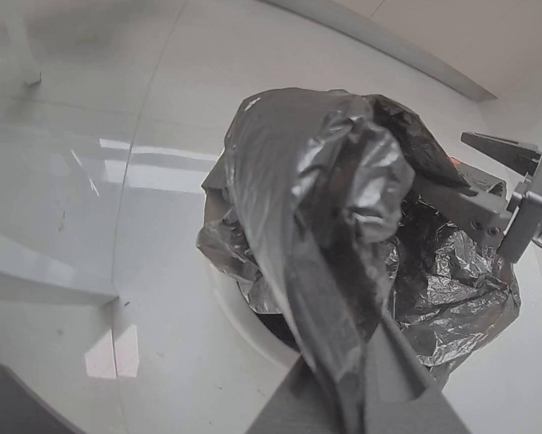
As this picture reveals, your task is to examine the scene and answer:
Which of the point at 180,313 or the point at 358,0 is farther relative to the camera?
the point at 358,0

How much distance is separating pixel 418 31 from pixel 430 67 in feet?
0.816

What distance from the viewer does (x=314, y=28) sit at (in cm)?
63.2

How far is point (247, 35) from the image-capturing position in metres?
0.541

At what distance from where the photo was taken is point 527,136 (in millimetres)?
686

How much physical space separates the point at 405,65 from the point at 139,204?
3.045ft

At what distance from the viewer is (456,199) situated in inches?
4.71

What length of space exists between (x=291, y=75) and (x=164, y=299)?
50.4cm

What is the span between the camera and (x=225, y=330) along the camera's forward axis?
1.208 feet

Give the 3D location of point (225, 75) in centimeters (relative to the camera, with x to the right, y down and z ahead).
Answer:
(-10.5, -27.7, 49.1)

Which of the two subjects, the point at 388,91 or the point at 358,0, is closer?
the point at 358,0

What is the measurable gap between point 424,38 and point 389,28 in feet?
0.426

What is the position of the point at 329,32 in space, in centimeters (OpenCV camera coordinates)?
(14.7, -55.1, 65.2)

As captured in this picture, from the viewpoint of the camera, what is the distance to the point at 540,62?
0.537 m

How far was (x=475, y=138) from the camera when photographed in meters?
0.180

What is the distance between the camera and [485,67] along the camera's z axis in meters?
0.639

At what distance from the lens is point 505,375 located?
0.473 m

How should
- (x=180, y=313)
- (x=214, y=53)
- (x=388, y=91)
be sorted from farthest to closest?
(x=388, y=91)
(x=214, y=53)
(x=180, y=313)

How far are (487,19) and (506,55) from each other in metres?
0.223

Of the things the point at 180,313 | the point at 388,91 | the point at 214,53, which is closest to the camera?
the point at 180,313

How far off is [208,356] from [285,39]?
26.77 inches

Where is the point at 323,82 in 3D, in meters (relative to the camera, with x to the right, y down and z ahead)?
(0.116, -0.327, 0.576)

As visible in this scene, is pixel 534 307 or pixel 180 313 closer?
pixel 180 313
